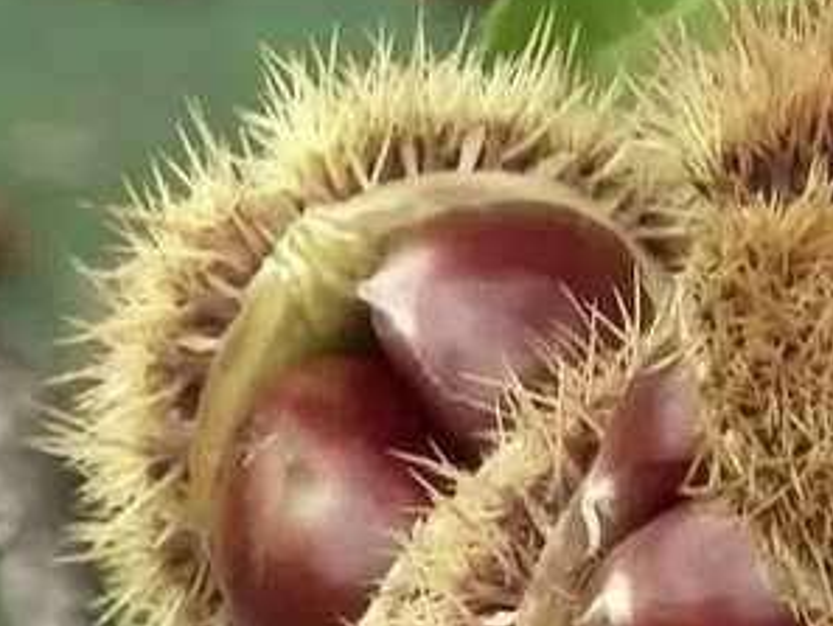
### Check whether the spiny husk at [208, 284] measures more than 100 mm from side to side. (Y/N)
N

### Range to the brown chestnut at [315, 509]? Use millimeters.
About 324 mm

